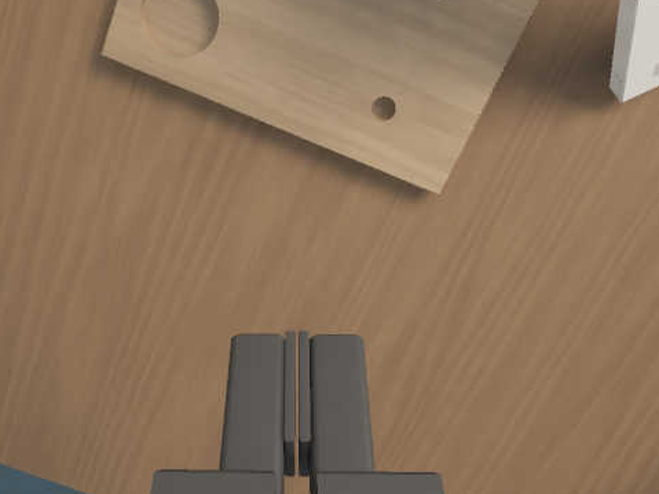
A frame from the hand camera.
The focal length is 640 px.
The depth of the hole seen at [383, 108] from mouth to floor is 0.007 meters.
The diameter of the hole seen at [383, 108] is 0.010 meters.
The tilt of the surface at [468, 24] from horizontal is 0°.
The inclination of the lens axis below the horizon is 69°.
